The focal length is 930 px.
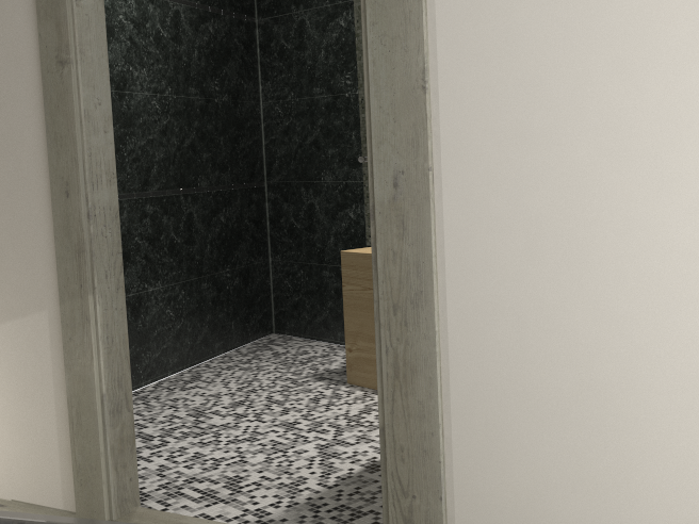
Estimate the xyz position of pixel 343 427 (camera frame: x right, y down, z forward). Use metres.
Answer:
(-0.02, 0.76, 4.32)

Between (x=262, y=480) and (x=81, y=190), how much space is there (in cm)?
130

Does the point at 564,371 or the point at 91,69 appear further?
the point at 91,69

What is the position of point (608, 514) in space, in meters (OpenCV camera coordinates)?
(0.69, 0.68, 2.45)

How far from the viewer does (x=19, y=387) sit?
11.7 feet

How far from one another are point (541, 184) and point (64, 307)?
1.81 metres

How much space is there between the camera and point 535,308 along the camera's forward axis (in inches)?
96.8

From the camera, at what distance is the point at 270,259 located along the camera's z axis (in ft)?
21.9

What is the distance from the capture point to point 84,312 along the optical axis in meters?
3.32

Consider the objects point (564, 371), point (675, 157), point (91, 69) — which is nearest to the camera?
point (675, 157)

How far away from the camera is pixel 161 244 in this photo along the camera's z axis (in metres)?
5.50

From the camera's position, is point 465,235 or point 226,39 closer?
point 465,235

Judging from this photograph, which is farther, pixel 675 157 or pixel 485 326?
pixel 485 326

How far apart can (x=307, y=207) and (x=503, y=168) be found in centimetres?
391

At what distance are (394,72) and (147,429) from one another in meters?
2.58

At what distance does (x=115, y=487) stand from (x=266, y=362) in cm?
244

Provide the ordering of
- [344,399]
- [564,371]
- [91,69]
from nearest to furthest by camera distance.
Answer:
[564,371]
[91,69]
[344,399]

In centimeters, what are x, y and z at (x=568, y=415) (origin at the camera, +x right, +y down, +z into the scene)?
(59, 41, 246)

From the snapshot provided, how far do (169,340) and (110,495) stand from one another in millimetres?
2242

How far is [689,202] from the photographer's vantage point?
7.44 feet

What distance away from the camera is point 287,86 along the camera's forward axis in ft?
20.7

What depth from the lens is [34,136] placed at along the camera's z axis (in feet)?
11.1

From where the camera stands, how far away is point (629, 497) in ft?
7.94
